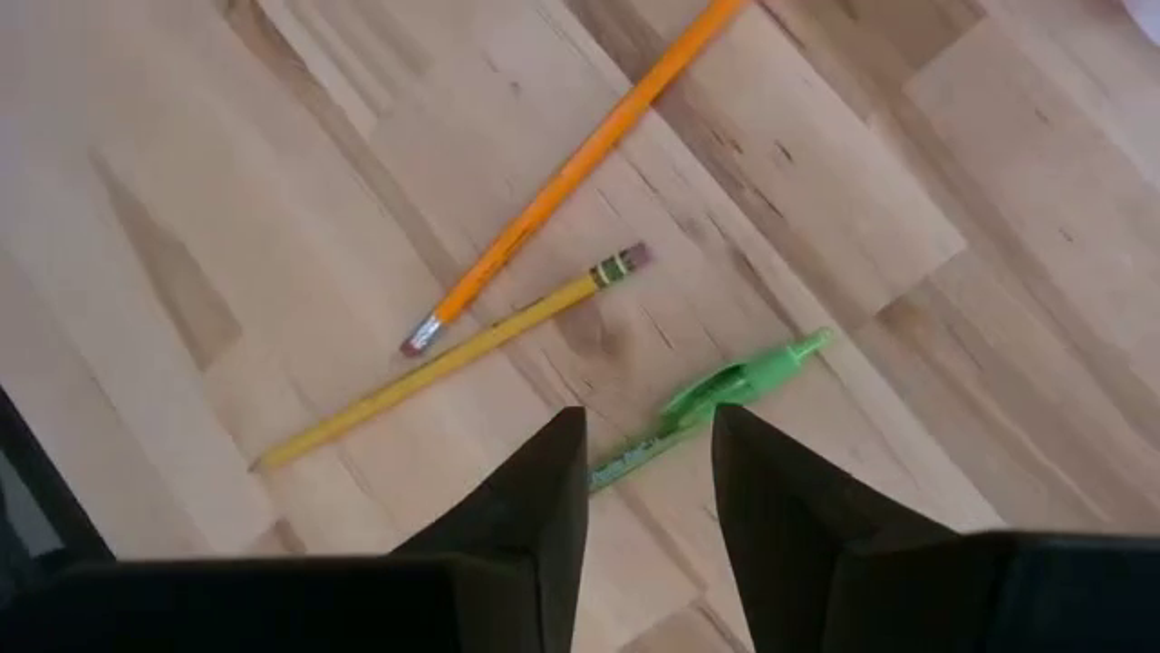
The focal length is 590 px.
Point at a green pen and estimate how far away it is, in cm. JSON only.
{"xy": [758, 374], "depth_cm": 18.4}
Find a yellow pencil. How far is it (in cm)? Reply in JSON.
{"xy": [618, 265], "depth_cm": 19.6}
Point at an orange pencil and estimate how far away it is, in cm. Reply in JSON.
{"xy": [629, 115], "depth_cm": 19.2}
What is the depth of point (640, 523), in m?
0.205
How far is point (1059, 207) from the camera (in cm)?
16.5
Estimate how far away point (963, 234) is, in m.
0.172
